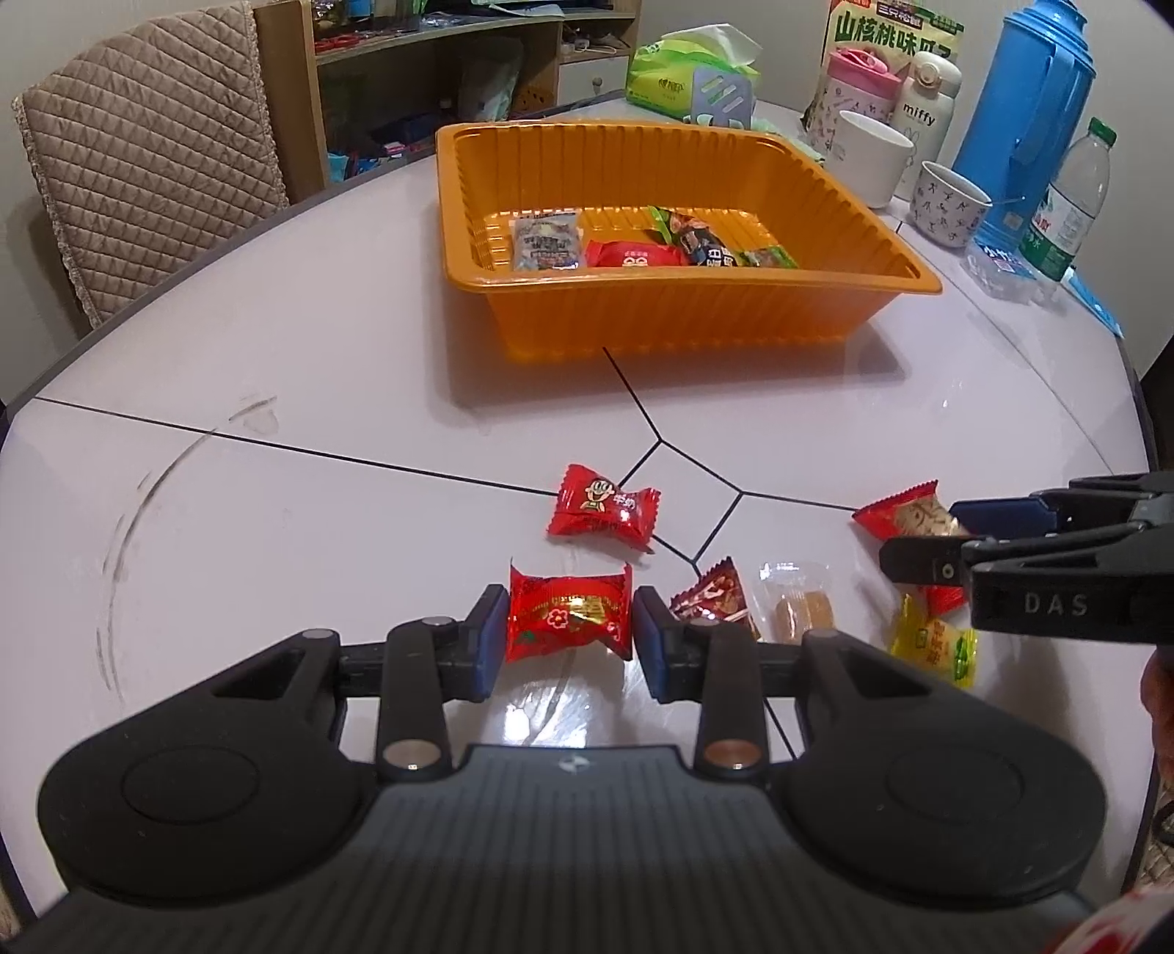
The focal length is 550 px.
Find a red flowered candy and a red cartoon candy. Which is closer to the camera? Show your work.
Red flowered candy: pixel (569, 615), depth ≈ 14.9 cm
Red cartoon candy: pixel (602, 507), depth ≈ 21.0 cm
Compare the depths: 14.9 < 21.0
Closer: red flowered candy
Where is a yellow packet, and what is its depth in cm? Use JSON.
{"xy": [936, 643], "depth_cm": 18.2}
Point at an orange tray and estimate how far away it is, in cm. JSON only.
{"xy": [844, 316], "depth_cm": 28.6}
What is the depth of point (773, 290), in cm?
25.0
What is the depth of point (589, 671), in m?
0.188
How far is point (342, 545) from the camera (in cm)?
21.0
